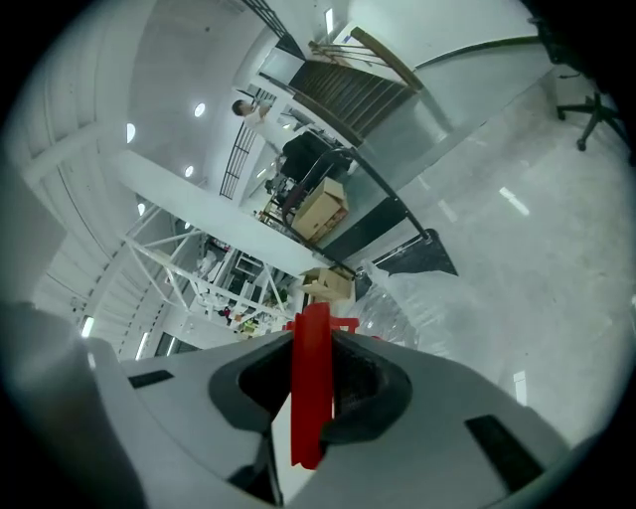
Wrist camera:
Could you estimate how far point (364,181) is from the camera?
~1.38 metres.

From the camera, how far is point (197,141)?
~4.27 metres.

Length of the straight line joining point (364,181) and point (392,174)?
~0.38 metres.

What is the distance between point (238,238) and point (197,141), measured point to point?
~6.86 metres.

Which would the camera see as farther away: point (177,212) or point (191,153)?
Point (191,153).

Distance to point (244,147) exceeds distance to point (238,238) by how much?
~4.16 metres.

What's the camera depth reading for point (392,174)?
~1.03 metres.

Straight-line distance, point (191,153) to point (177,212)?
~6.52 metres.

